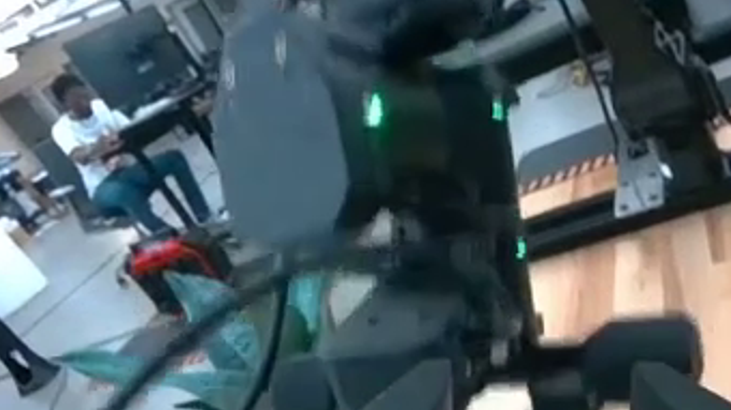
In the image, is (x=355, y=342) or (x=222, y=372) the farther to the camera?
(x=222, y=372)

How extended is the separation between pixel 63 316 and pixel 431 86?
200.93 inches

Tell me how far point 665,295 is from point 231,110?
17.27 inches

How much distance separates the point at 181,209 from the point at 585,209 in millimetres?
4217

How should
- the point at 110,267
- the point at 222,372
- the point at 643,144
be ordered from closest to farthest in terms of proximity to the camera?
the point at 222,372 < the point at 643,144 < the point at 110,267

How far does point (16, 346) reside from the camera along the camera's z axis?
4210 mm

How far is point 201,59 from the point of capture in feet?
15.851

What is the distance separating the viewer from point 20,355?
4192mm

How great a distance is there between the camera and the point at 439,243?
0.270 metres

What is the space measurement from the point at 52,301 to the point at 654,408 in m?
5.564

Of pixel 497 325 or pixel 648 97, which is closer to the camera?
pixel 497 325

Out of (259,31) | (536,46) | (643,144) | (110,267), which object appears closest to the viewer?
(259,31)

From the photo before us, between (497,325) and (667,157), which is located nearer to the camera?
(497,325)

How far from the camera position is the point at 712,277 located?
0.535 metres

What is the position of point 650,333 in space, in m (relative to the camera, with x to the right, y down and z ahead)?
(0.106, 0.048, 0.244)

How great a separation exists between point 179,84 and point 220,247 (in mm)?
1269

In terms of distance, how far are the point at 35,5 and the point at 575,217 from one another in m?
4.968

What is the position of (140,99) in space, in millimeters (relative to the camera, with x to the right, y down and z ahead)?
(-1333, -626, 4583)

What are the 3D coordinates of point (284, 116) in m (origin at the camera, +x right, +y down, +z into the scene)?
(-0.024, -0.027, 0.227)

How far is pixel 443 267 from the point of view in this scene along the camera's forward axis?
0.264 meters

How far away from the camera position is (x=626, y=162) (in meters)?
0.738

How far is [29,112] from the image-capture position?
17.024ft

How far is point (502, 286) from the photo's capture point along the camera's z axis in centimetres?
27.0
